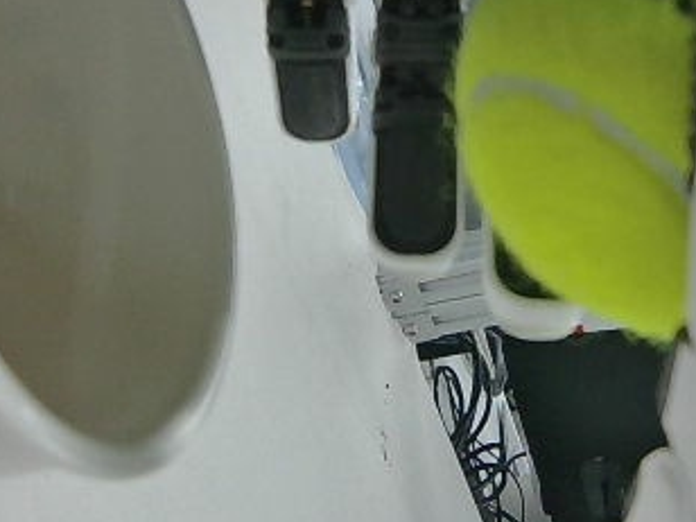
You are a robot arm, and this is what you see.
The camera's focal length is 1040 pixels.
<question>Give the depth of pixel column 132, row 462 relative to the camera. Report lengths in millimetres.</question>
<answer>Roughly 146 mm</answer>
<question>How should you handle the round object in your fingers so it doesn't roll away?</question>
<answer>Keep a firm, even grip.</answer>
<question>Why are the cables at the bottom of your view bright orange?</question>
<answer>The cables there are actually black, not orange.</answer>
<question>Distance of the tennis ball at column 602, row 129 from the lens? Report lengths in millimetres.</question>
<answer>Roughly 95 mm</answer>
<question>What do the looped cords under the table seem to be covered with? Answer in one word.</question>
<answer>Plastic</answer>
